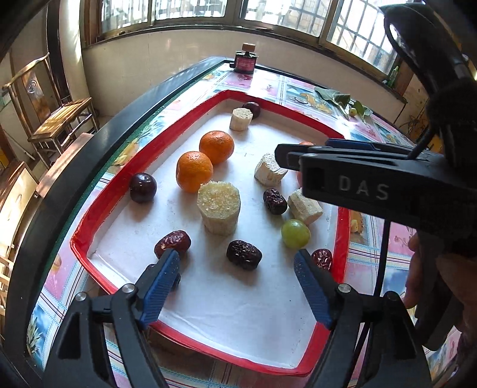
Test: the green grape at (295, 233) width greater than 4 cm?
No
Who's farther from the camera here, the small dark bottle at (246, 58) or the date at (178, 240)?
small dark bottle
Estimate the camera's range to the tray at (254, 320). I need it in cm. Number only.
11.2
